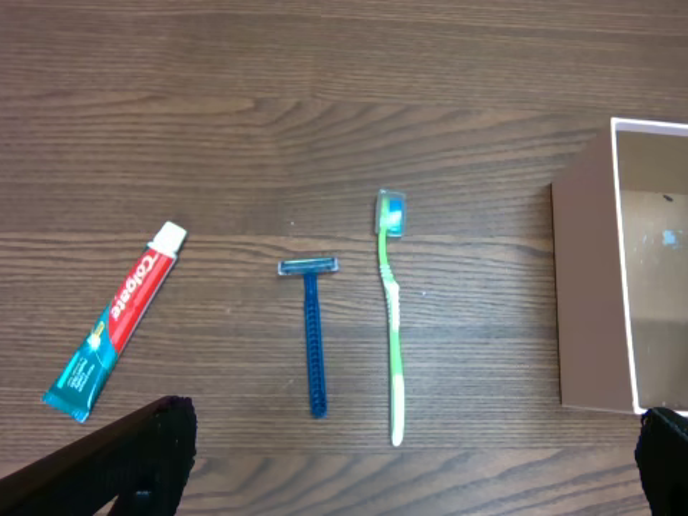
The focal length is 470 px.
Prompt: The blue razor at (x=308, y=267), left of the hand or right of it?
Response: left

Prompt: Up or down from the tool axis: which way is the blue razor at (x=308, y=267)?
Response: down

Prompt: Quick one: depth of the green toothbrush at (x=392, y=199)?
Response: ~36.9 centimeters

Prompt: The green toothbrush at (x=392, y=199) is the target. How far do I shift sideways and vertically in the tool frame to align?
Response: 1.8 centimeters left / 4.8 centimeters down

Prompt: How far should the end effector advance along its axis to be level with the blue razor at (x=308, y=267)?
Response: ~23.4 centimeters

